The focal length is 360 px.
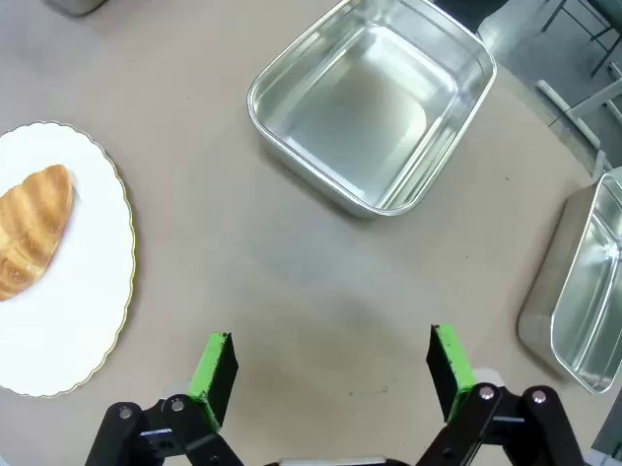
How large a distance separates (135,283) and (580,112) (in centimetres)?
188.8

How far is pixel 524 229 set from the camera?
0.915 feet

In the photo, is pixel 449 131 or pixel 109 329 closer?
pixel 109 329

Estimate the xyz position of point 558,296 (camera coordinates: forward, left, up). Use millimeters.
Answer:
(221, -188, -47)

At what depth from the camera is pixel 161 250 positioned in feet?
0.79

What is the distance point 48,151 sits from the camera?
0.737 feet

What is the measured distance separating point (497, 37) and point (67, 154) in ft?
6.17

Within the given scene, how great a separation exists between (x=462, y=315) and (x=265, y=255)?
16.2 centimetres

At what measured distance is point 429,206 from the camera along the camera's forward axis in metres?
0.27

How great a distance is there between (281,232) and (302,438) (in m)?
0.15

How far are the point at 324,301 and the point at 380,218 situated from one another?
0.247 ft

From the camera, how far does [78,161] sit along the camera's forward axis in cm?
22.6

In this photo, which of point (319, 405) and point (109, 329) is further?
point (319, 405)

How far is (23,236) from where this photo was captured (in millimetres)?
191

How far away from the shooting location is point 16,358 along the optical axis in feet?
0.66

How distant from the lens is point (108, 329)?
212mm

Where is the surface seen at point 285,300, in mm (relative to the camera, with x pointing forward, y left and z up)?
(246, 18, -48)

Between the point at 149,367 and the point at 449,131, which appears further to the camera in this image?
the point at 449,131

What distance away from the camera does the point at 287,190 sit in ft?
0.84

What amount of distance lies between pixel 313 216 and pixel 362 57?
14.8 centimetres

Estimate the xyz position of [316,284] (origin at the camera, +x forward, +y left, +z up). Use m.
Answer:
(0.251, -0.004, -0.036)
